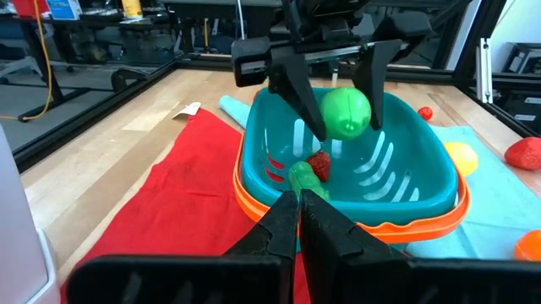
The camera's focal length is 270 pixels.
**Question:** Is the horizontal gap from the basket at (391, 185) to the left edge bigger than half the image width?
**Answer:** yes

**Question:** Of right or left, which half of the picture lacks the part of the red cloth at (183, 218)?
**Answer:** right

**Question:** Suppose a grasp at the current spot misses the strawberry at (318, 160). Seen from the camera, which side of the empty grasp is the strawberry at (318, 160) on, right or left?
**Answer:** right

